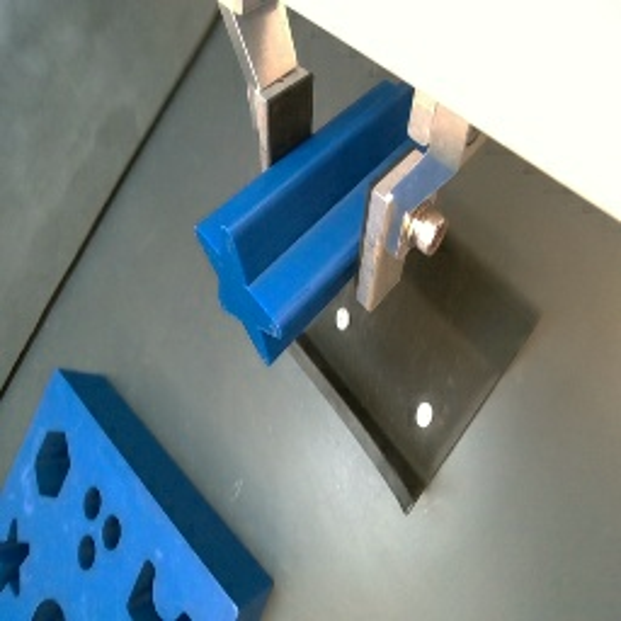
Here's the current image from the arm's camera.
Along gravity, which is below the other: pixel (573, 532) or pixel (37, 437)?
Pixel (573, 532)
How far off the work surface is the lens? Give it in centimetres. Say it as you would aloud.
Twenty-seven centimetres
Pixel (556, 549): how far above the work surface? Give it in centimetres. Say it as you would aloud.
Zero centimetres
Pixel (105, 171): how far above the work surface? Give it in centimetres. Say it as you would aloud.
Two centimetres
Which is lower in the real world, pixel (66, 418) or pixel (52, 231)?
Pixel (52, 231)
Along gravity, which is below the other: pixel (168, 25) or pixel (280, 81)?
Pixel (168, 25)
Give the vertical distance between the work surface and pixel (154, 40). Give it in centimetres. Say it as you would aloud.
Three centimetres
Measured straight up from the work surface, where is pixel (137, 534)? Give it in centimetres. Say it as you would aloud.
Five centimetres
